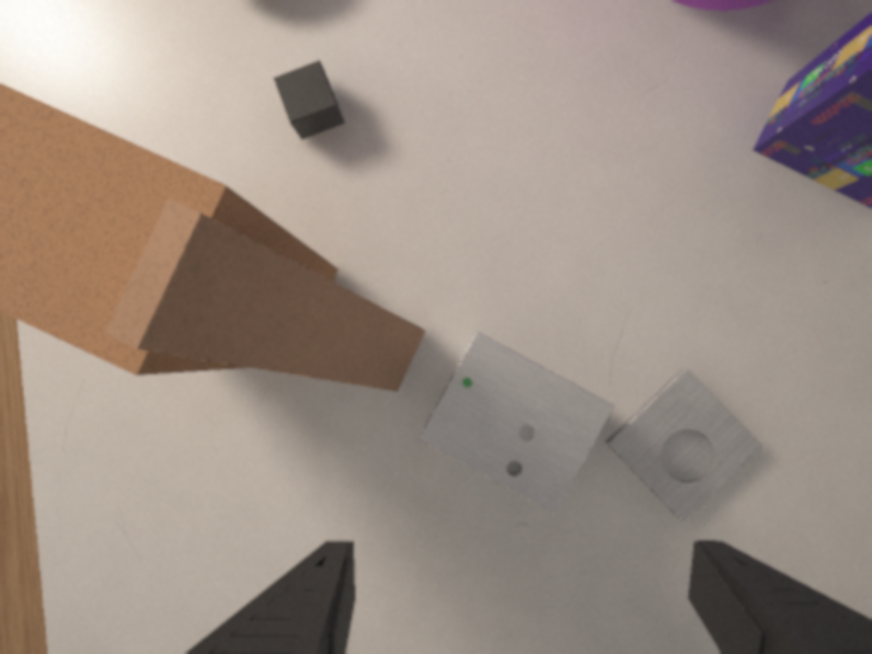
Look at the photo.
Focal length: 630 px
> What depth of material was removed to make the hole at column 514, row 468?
1.0 centimetres
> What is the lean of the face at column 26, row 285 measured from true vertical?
90 degrees
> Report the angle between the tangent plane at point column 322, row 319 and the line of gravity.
15 degrees
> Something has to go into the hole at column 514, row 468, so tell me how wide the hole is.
0.9 centimetres
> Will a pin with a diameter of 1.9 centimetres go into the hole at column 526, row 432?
no
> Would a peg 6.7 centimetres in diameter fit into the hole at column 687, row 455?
no
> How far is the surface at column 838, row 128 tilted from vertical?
0 degrees
